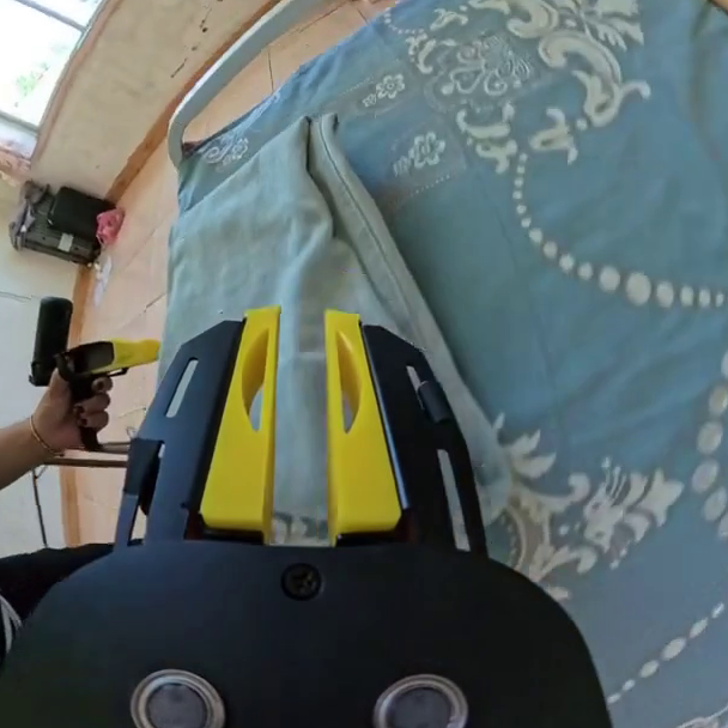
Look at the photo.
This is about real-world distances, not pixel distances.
**how far between the point at 425,177 and the point at 581,213
A rough figure will do. Spell it out.**
ninety-six millimetres

**Please estimate how far the point at 182,475 lies from the point at 529,537. A rough figure will do. Spell it out.**
one hundred fifty-seven millimetres

**Tell me if the point at 425,177 is beyond 410 millimetres from the camera. Answer yes or no.**
no

**Please determine how far apart the point at 96,102 and the point at 325,79 are. A rough figure will do. Spell it out.**
two thousand one hundred three millimetres

**Which is at a greater distance from the camera, the point at 182,475 or the point at 161,194?**
the point at 161,194

**Depth to the point at 529,537, please. A rough figure will do. Spell it out.**
one hundred forty-four millimetres

**Depth of the point at 325,79 from the viewer? A rough figure will do. Spell it out.**
two hundred forty-five millimetres

